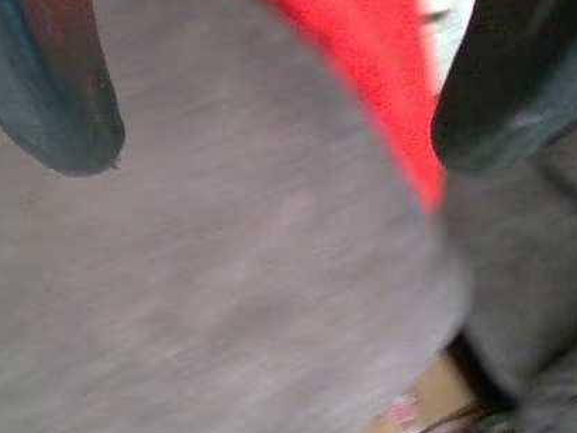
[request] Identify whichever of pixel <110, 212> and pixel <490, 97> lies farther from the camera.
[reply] Pixel <110, 212>
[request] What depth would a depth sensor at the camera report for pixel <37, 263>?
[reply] 172mm
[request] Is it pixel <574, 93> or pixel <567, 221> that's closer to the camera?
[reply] Pixel <574, 93>
